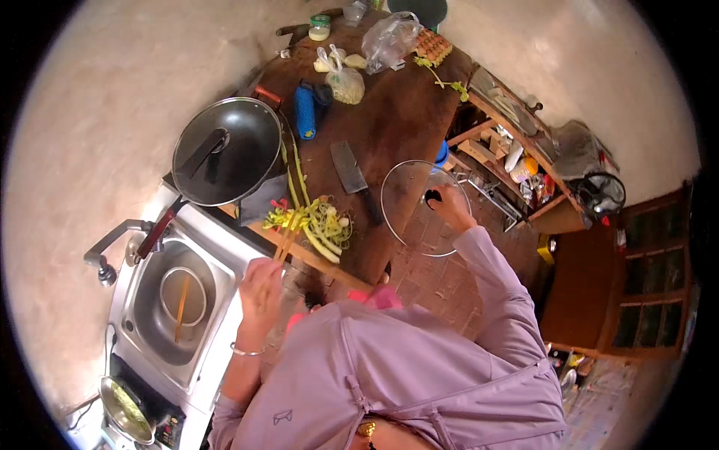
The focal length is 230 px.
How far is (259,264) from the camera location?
0.298m

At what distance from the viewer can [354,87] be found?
0.669 metres

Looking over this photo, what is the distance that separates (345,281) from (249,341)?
0.355m

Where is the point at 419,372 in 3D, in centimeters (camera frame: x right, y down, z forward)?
(6.9, 16.1, 21.4)

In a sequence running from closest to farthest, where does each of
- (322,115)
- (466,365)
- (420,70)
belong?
(466,365) < (322,115) < (420,70)

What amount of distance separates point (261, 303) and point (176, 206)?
0.415 m

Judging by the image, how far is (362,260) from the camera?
0.636 metres

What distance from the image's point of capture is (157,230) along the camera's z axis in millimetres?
429

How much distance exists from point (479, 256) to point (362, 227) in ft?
1.162

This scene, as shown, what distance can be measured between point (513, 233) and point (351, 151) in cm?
173.9

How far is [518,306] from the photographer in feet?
0.857

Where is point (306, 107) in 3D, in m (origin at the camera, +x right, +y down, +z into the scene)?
(-0.154, -0.368, 0.625)

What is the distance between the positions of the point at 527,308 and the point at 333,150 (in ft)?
2.081

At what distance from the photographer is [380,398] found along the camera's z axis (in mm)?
190

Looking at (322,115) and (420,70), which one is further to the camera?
(420,70)

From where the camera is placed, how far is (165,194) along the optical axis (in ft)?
1.720

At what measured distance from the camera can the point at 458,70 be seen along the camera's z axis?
3.023ft

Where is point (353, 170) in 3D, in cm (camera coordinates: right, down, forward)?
(-1.1, -17.0, 66.5)

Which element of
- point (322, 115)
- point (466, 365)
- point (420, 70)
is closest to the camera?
point (466, 365)

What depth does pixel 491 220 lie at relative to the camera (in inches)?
65.63

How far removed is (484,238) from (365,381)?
318mm
